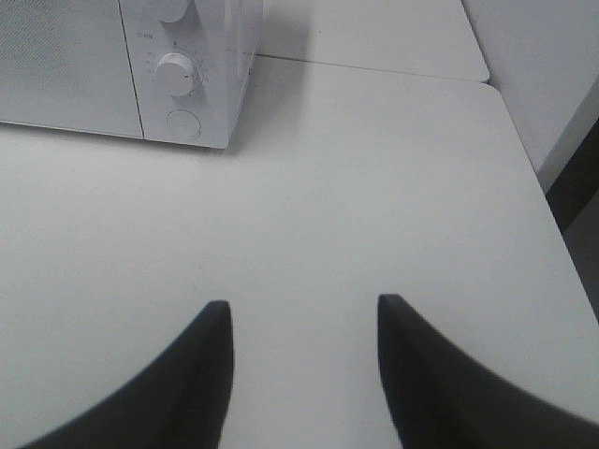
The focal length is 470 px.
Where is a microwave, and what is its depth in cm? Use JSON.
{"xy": [138, 69], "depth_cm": 44.8}
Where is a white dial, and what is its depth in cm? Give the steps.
Location: (178, 77)
Edge pixels: (162, 89), (190, 60)
Size in pixels = √((190 - 162)² + (89 - 60)²) = 40 px
True size ≈ 3.9 cm
Depth = focal length × true size / size in pixels = 470 × 3.9 / 40 = 45.8 cm
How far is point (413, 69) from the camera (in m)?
0.70
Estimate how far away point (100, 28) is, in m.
0.42
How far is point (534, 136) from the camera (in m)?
0.58
